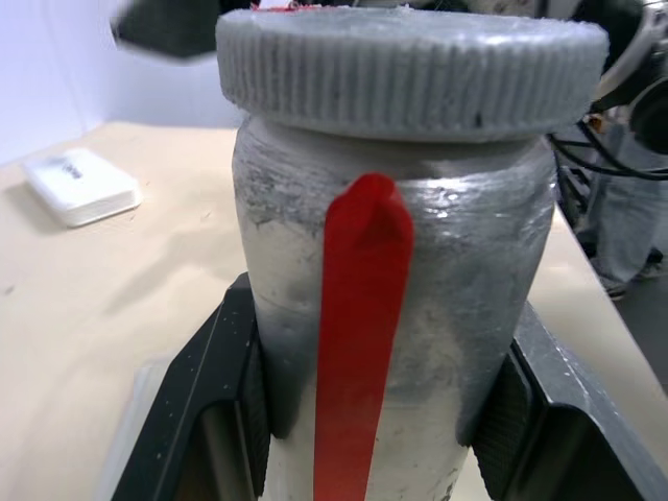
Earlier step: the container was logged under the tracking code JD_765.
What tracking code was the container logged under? The container was logged under the tracking code JD_765.
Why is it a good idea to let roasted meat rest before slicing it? Resting helps the meat hold on to its juices, so it stays moist when sliced.
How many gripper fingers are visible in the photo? Two
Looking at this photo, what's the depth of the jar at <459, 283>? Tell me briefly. The range from the camera to the jar at <459, 283> is 0.054 m.
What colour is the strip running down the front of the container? Red
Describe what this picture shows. A black gripper holds a silvery jar with a ridged grey lid and a red strip down its front, above a pale tabletop with a small white object on it.
